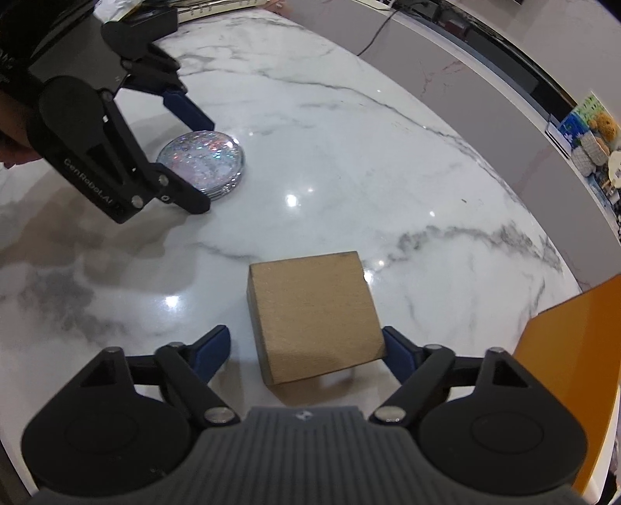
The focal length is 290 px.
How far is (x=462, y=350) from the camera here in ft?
0.632

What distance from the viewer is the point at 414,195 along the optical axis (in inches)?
9.74

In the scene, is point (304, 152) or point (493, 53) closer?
point (304, 152)

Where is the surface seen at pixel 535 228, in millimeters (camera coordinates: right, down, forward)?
(288, -43, 282)

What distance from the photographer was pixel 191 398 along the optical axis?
0.062 m

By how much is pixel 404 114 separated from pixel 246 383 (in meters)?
0.332

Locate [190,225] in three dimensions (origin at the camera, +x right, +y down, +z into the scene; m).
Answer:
(-0.080, -0.026, 0.190)

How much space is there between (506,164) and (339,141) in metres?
1.074

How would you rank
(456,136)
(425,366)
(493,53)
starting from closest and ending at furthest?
(425,366), (456,136), (493,53)

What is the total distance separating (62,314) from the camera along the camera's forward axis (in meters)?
0.142

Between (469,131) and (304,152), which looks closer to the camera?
(304,152)

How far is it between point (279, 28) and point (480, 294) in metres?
0.488

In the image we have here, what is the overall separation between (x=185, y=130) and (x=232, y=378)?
0.688 feet

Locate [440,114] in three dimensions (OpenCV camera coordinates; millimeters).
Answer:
(576, -632, 1038)

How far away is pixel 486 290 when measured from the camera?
22.1 cm

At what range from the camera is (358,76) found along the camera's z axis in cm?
33.0

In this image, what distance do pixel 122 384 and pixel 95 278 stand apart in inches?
5.38

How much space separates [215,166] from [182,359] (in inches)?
6.22

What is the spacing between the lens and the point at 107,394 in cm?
5.5

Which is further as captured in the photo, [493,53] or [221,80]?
[493,53]

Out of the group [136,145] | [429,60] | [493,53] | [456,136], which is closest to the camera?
[136,145]

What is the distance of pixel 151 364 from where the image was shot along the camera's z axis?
0.267 ft

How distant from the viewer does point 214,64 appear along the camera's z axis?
28.7 cm
